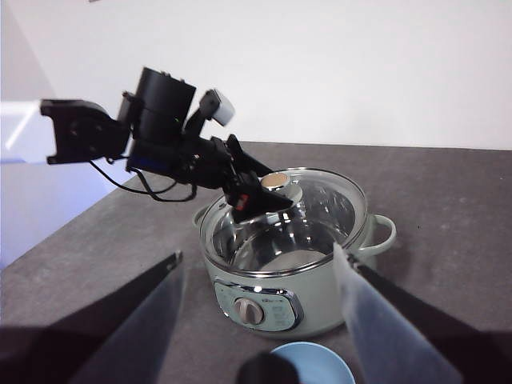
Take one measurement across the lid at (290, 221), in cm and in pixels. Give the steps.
True size ≈ 23.1 cm
Edges: (208, 257), (361, 191)
Size in the image = √((361 − 208)² + (257 − 191)²) = 167 px
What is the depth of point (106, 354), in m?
0.076
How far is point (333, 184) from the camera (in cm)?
55.4
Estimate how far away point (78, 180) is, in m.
1.459
